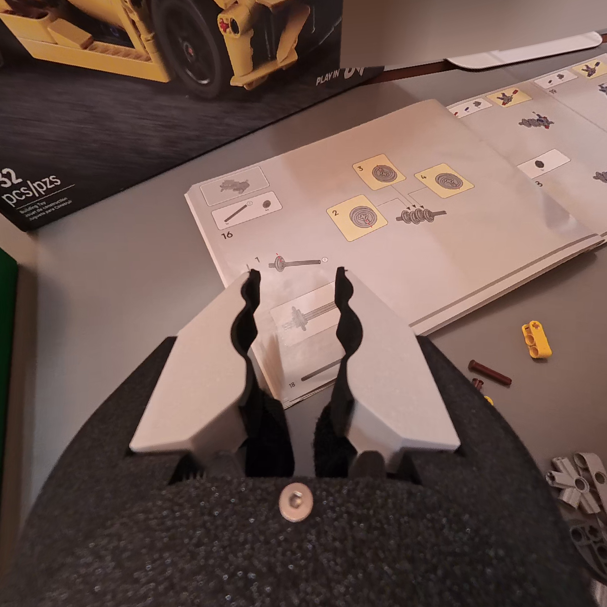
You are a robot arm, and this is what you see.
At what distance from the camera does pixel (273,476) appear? Around 5.8 in.
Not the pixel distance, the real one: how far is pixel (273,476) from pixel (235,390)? Around 3.9 in.
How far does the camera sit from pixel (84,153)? Around 7.8 in.
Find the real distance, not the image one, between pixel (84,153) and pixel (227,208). Around 4.0 in.
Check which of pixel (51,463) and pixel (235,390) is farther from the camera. Pixel (51,463).
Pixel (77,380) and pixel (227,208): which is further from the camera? Pixel (227,208).
